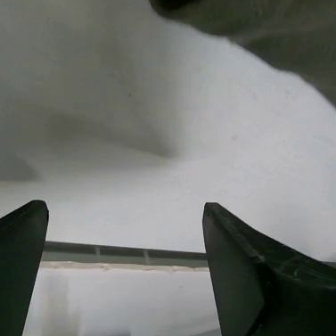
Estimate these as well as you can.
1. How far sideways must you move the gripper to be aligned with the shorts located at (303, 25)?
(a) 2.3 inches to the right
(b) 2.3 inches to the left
a
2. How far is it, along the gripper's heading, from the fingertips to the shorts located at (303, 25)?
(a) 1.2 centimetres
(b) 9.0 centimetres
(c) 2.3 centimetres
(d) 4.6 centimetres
c
